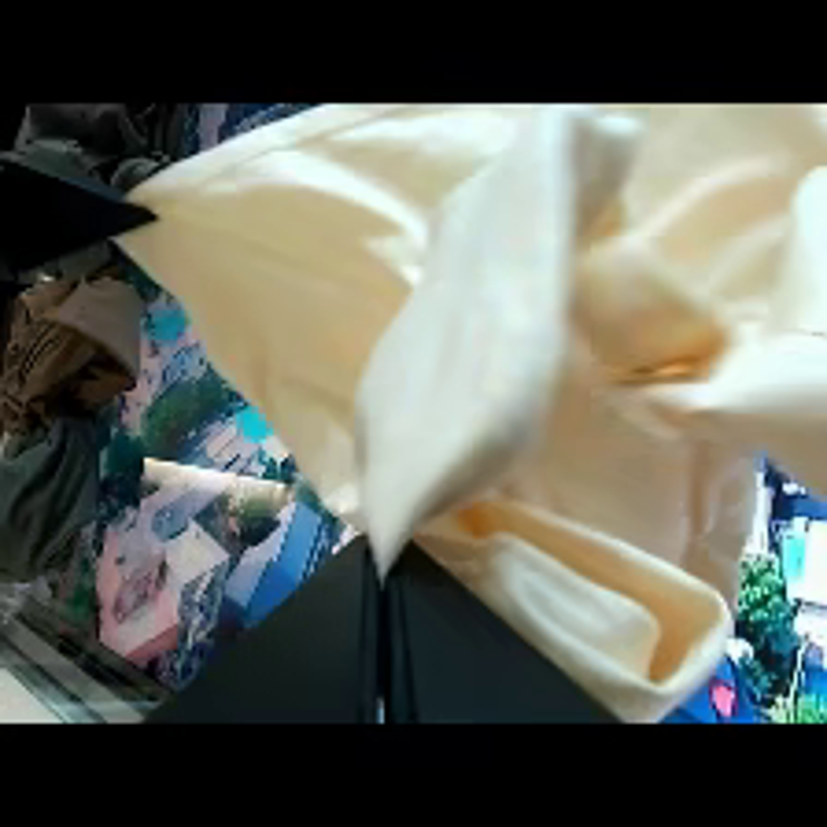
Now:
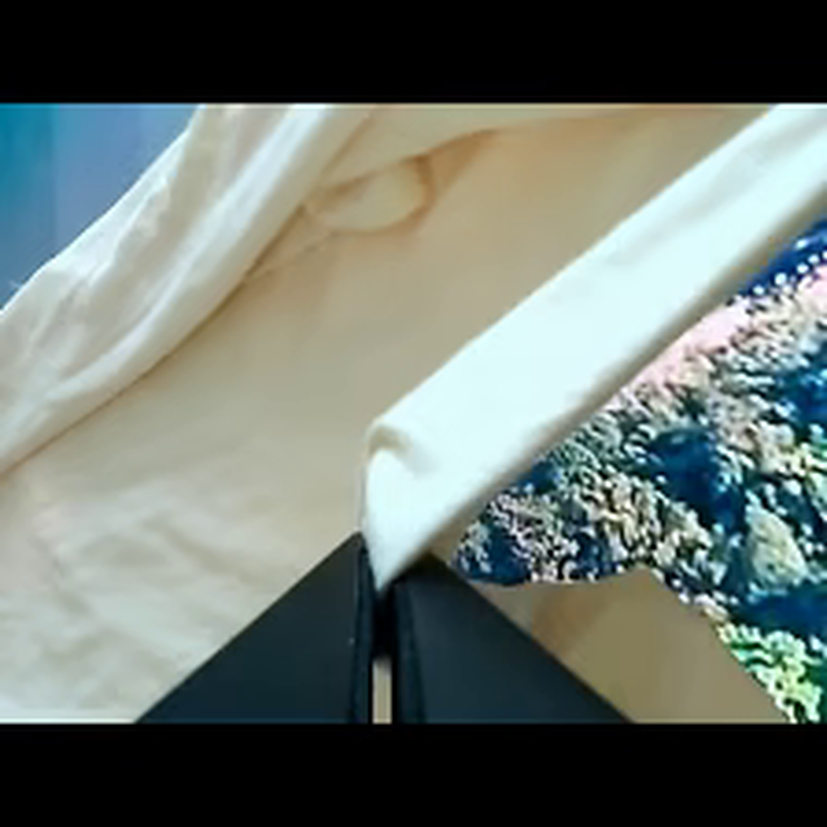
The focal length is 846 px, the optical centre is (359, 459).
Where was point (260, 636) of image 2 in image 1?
on the gripper
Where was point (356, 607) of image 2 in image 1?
on the gripper
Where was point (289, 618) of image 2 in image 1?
on the gripper
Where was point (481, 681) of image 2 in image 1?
on the gripper
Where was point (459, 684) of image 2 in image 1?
on the gripper
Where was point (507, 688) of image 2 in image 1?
on the gripper
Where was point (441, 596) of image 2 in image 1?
on the gripper
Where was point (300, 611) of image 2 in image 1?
on the gripper
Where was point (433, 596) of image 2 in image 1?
on the gripper
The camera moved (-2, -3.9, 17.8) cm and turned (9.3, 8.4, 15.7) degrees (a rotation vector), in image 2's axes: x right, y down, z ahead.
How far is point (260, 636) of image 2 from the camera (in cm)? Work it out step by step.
In image 1: it moves with the camera, so can't triangulate
Depth ≈ 11.9 cm
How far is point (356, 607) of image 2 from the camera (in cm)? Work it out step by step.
In image 1: it moves with the camera, so can't triangulate
Depth ≈ 13.0 cm
